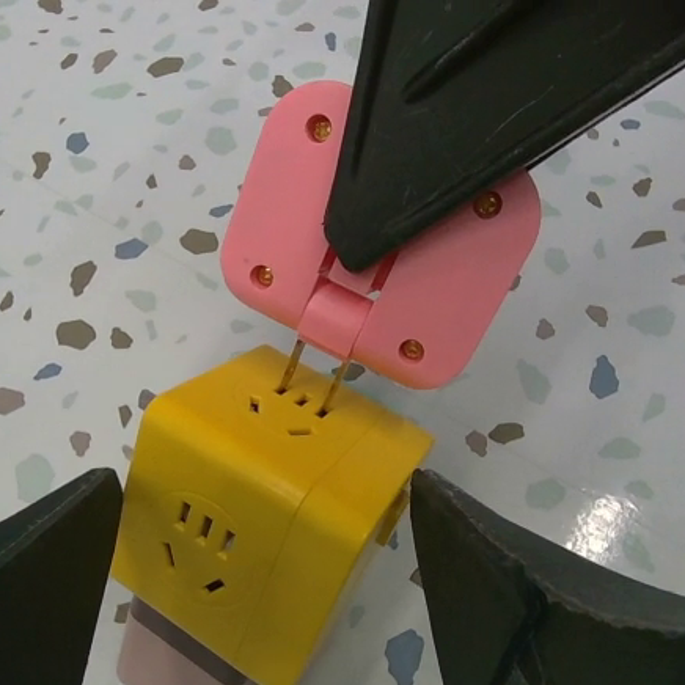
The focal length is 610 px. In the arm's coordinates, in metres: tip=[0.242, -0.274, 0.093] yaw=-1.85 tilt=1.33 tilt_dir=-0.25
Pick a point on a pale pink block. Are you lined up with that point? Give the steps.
Pale pink block: pixel (178, 676)
Where the gripper would land if it went straight down: (263, 483)
Gap right in the image ≈ -0.031 m
Gap up in the image ≈ -0.041 m
Image right, in the arm's axes = (cos(yaw), sin(yaw)) = (cos(-1.85), sin(-1.85)) = (-0.276, -0.961)
Image up, in the arm's axes = (-sin(yaw), cos(yaw)) = (0.961, -0.276)
Move = gap right × image right + gap up × image up = -0.031 × (-0.276, -0.961) + (-0.041) × (0.961, -0.276) = (-0.031, 0.041) m
New position = tip + move = (0.242, -0.274) + (-0.031, 0.041) = (0.211, -0.233) m
Distance to move = √((-0.031)² + 0.041²) = 0.051 m
Lined up (within 0.02 m)? 0.051 ≥ 0.02, so no
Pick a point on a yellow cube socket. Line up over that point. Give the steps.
Yellow cube socket: pixel (256, 519)
Where the gripper would land if it went straight down: (263, 483)
Gap right in the image ≈ 0.000 m
Gap up in the image ≈ -0.011 m
Image right, in the arm's axes = (cos(yaw), sin(yaw)) = (cos(-1.85), sin(-1.85)) = (-0.276, -0.961)
Image up, in the arm's axes = (-sin(yaw), cos(yaw)) = (0.961, -0.276)
Move = gap right × image right + gap up × image up = 0.000 × (-0.276, -0.961) + (-0.011) × (0.961, -0.276) = (-0.011, 0.003) m
New position = tip + move = (0.242, -0.274) + (-0.011, 0.003) = (0.231, -0.271) m
Distance to move = √((-0.011)² + 0.003²) = 0.011 m
Already lined up (within 0.02 m)? 0.011 < 0.02, so yes
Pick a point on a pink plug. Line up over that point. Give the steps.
Pink plug: pixel (445, 299)
Where the gripper would land if it went straight down: (263, 483)
Gap right in the image ≈ 0.042 m
Gap up in the image ≈ 0.030 m
Image right, in the arm's axes = (cos(yaw), sin(yaw)) = (cos(-1.85), sin(-1.85)) = (-0.276, -0.961)
Image up, in the arm's axes = (-sin(yaw), cos(yaw)) = (0.961, -0.276)
Move = gap right × image right + gap up × image up = 0.042 × (-0.276, -0.961) + 0.030 × (0.961, -0.276) = (0.017, -0.049) m
New position = tip + move = (0.242, -0.274) + (0.017, -0.049) = (0.259, -0.323) m
Distance to move = √(0.017² + (-0.049)²) = 0.052 m
Already lined up (within 0.02 m)? 0.052 ≥ 0.02, so no
